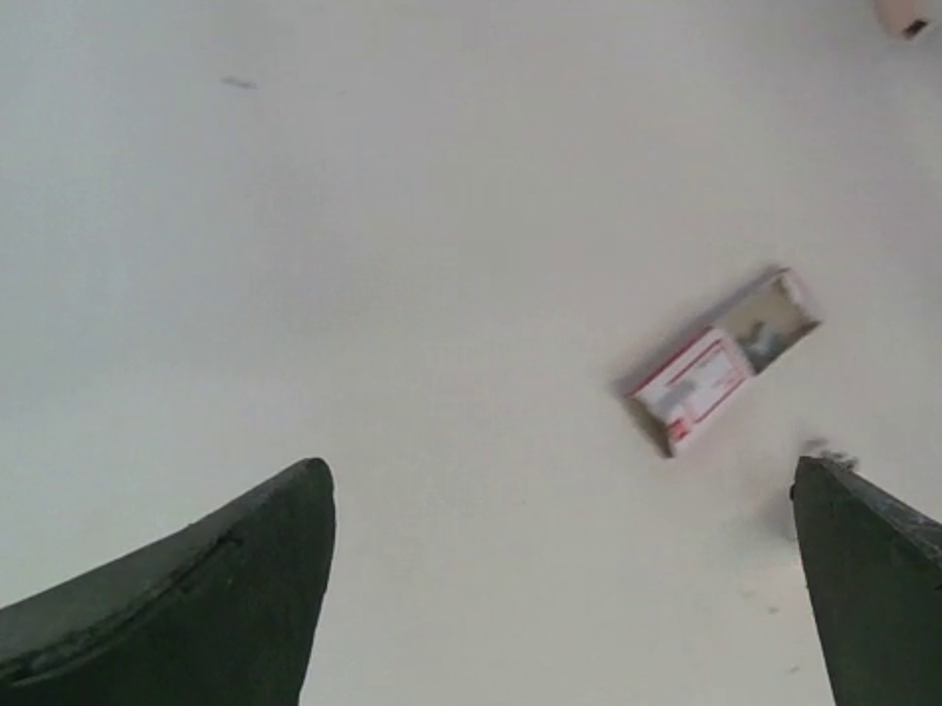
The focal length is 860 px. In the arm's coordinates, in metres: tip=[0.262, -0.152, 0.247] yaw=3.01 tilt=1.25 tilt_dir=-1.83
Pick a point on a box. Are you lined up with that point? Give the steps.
Box: at (746, 334)
Spot straight below the gripper: (355, 595)
Offset right in the picture ≈ 0.199 m
Offset up in the picture ≈ 0.146 m
Picture right, in the arm's axes = (cos(yaw), sin(yaw)) = (cos(3.01), sin(3.01)) = (-0.991, 0.131)
Picture up, in the arm's axes = (-sin(yaw), cos(yaw)) = (-0.131, -0.991)
Move = offset right × picture right + offset up × picture up = 0.199 × (-0.991, 0.131) + 0.146 × (-0.131, -0.991) = (-0.216, -0.119) m
Target = tip + move = (0.262, -0.152) + (-0.216, -0.119) = (0.046, -0.271) m
Distance to move = √((-0.216)² + (-0.119)²) = 0.247 m
Lined up (within 0.02 m)? 0.247 ≥ 0.02, so no
